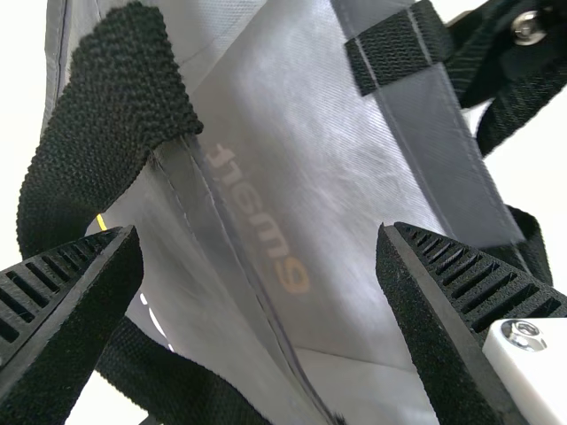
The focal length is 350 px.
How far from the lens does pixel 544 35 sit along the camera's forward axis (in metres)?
0.140

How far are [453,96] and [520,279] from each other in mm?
98

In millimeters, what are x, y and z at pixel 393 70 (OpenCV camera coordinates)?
(50, -65, 158)

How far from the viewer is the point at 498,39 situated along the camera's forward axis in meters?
0.145

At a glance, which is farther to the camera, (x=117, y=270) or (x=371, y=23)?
(x=371, y=23)

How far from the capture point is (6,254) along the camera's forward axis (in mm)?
360

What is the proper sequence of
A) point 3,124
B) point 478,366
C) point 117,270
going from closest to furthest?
point 478,366
point 117,270
point 3,124

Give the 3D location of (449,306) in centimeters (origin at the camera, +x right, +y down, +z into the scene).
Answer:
(3.6, 2.1, 7.5)

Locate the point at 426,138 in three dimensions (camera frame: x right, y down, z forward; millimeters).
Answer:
(67, -34, 162)

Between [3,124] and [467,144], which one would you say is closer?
[467,144]

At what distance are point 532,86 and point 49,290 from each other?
191 mm

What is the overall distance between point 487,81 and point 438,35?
0.102 feet

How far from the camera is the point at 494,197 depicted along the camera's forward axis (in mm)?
156

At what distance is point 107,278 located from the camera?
9.2 centimetres

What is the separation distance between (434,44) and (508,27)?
0.030 metres

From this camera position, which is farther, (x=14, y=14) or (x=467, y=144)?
(x=14, y=14)

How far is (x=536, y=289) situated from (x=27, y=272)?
118 mm

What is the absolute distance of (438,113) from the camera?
156 mm

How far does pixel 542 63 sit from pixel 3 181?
0.473 metres

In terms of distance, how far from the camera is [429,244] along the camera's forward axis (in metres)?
0.098

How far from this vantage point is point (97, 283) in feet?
0.285

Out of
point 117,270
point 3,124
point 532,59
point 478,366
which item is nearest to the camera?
point 478,366

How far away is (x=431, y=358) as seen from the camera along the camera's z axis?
0.076 meters
